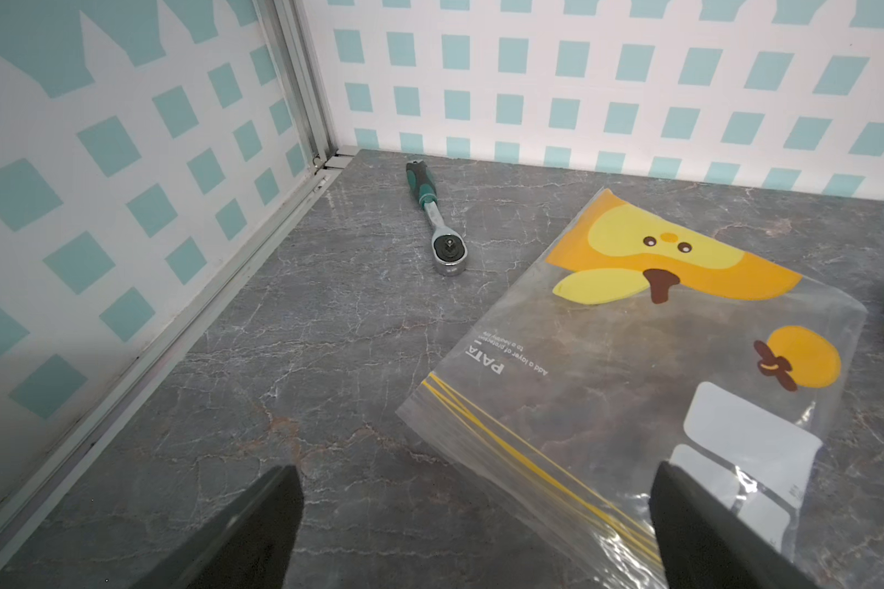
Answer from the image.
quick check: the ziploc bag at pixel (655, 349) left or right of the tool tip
Right
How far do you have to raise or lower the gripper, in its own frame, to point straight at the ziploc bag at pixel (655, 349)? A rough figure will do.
0.05 meters down
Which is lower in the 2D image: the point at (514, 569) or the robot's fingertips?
The point at (514, 569)
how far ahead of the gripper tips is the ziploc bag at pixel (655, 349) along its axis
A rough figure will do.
0.13 meters
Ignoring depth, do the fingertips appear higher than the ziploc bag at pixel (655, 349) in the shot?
No
